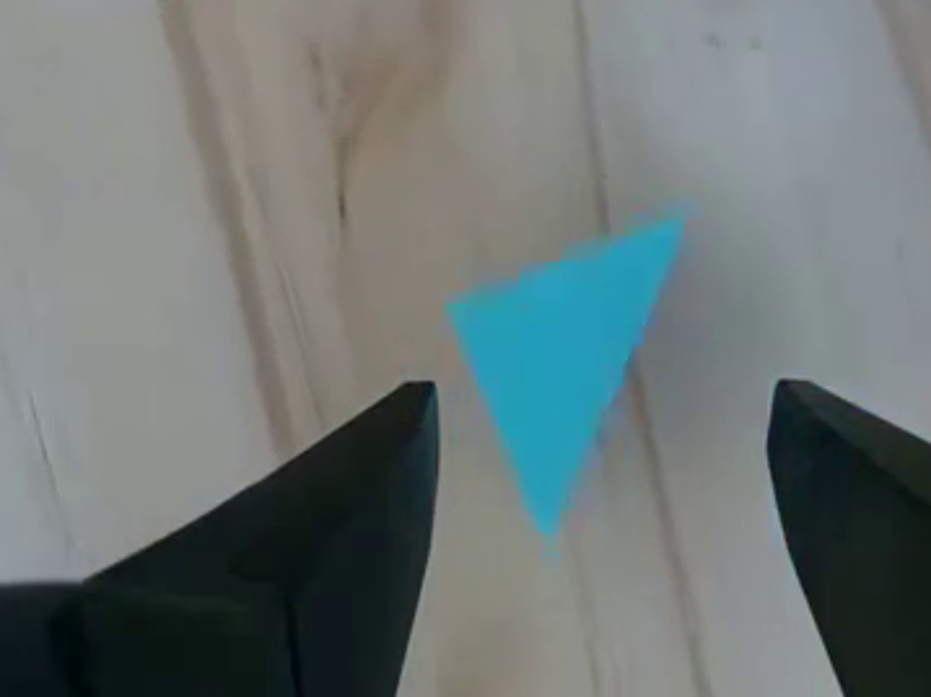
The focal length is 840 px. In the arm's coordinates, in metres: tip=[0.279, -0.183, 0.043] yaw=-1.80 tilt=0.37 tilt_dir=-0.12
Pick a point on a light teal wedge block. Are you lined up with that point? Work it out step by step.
Light teal wedge block: pixel (566, 361)
Going straight down, the gripper lands at: (601, 373)
Error right in the image ~ -0.007 m
Error up in the image ~ 0.003 m
Image right, in the arm's axes = (cos(yaw), sin(yaw)) = (cos(-1.80), sin(-1.80)) = (-0.227, -0.974)
Image up, in the arm's axes = (-sin(yaw), cos(yaw)) = (0.974, -0.227)
Move = error right * image right + error up * image up = -0.007 * (-0.227, -0.974) + 0.003 * (0.974, -0.227) = (0.005, 0.006) m
Target = tip + move = (0.279, -0.183) + (0.005, 0.006) = (0.284, -0.177) m
Distance to move = sqrt(0.005**2 + 0.006**2) = 0.008 m
Lined up (within 0.02 m)? 0.008 < 0.02, so yes
